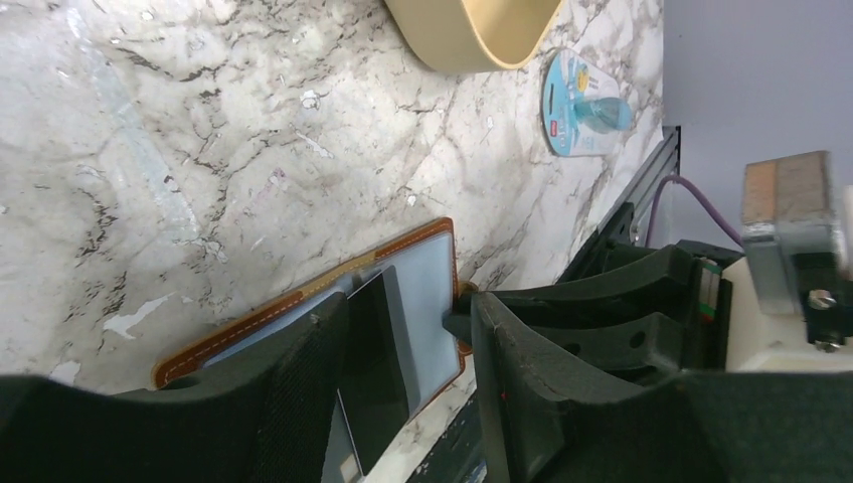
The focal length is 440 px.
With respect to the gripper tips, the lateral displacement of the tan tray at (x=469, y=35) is 0.9 in right.
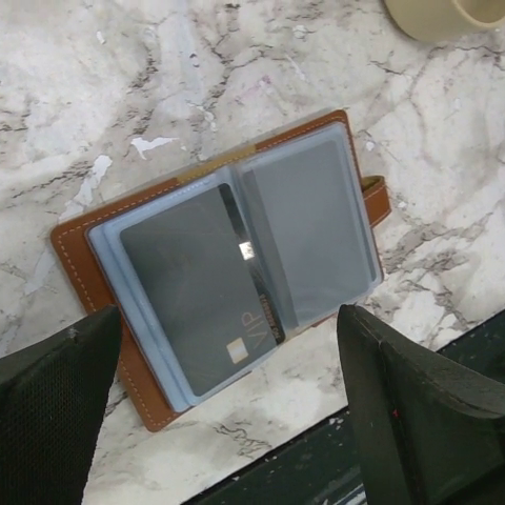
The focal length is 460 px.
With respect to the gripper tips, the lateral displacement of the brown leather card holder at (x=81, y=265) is 2.4 in left.
